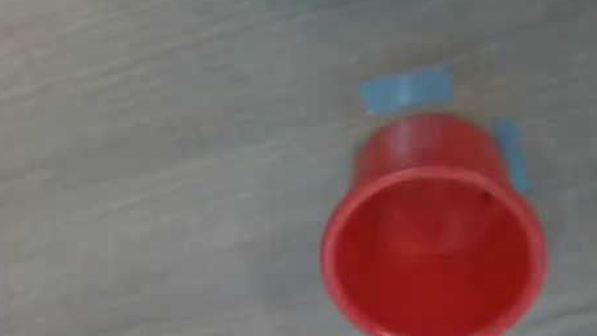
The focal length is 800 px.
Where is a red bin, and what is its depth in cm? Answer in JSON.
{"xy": [434, 250], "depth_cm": 40.9}
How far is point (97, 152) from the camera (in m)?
0.404
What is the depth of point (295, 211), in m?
0.416
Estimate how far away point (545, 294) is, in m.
0.435
